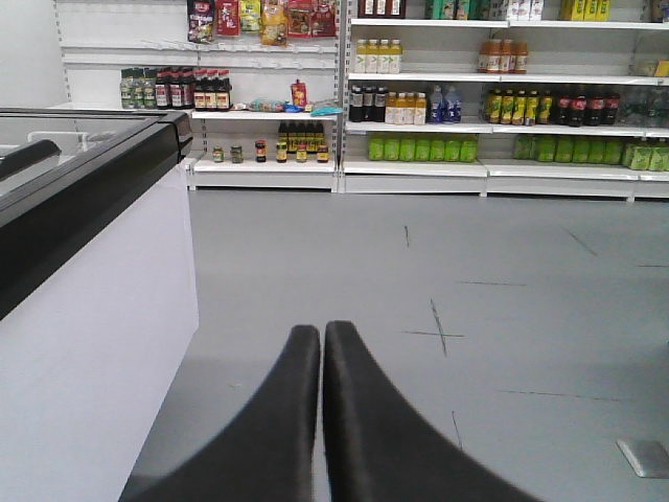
- Does the surface at (454, 313) or the surface at (138, 168) sit farther from the camera?
A. the surface at (138, 168)
B. the surface at (454, 313)
- B
- How far into the scene is the surface at (533, 337), counting from the camera?
A. 1.79 m
B. 2.88 m
- A
- Is it the surface at (488, 206) or the surface at (626, 286) that's farther from the camera?
A. the surface at (488, 206)
B. the surface at (626, 286)
- A
